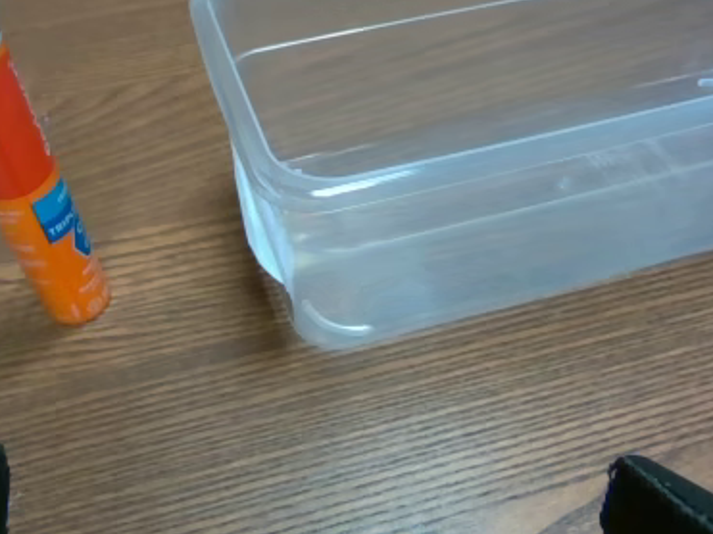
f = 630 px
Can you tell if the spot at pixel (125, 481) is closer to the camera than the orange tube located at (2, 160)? no
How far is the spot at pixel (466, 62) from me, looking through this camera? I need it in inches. Roughly 12.0 inches.
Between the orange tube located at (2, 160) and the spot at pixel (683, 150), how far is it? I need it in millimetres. Estimated: 219 millimetres.
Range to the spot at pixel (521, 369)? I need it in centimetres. It's 24.8 centimetres away.
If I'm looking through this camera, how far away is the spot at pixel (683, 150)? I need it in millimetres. Somewhere near 215 millimetres.
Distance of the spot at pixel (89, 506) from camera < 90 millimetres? no
